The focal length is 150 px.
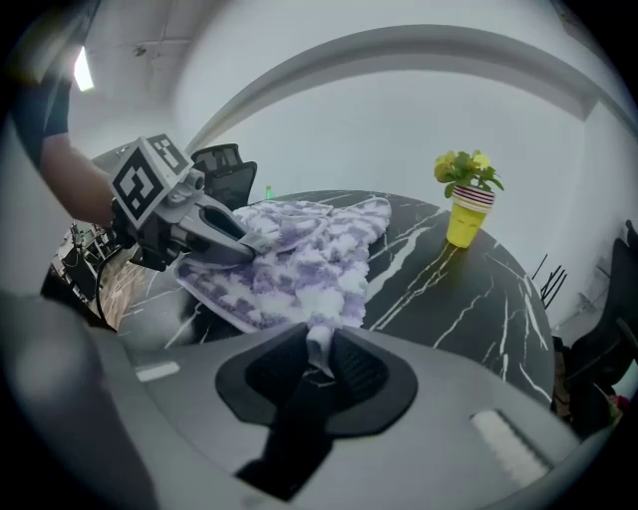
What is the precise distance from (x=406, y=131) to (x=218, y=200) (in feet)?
3.763

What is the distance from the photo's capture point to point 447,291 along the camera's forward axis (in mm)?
148

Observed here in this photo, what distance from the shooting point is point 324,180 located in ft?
3.097

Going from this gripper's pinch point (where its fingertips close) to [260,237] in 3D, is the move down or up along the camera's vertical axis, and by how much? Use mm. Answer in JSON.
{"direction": "up", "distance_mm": 69}

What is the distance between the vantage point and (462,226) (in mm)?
201

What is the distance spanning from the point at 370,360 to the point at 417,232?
0.915 feet

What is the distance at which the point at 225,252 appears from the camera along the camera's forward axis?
16.9 cm

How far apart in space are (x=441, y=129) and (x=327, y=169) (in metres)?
0.668

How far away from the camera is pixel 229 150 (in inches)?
28.01

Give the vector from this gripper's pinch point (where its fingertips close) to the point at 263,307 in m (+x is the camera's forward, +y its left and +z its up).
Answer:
(0.027, 0.049, -0.001)

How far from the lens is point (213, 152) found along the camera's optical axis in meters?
0.636

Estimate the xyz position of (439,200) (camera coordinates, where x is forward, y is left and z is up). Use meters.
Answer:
(0.636, -0.598, 0.255)

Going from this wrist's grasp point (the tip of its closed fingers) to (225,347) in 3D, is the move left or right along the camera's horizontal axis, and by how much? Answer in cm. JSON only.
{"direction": "left", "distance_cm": 4.2}

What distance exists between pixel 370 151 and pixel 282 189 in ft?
2.495

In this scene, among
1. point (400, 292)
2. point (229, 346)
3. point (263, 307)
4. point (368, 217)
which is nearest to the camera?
point (229, 346)

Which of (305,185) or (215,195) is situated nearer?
(215,195)

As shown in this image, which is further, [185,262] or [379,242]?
[379,242]

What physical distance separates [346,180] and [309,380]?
0.949 metres

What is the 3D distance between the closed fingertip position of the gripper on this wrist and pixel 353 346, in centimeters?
3.9

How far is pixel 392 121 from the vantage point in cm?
56.5

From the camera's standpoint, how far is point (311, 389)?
0.087 meters

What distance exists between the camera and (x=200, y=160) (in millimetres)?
625

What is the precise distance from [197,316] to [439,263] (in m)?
0.328

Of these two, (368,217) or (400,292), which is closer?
(400,292)

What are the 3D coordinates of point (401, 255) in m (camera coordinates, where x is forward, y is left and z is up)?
(0.213, -0.120, -0.008)

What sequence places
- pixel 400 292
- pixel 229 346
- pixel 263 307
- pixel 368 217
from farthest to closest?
pixel 368 217 → pixel 400 292 → pixel 263 307 → pixel 229 346

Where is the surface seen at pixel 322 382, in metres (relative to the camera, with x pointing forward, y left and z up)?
(0.092, 0.000, -0.100)
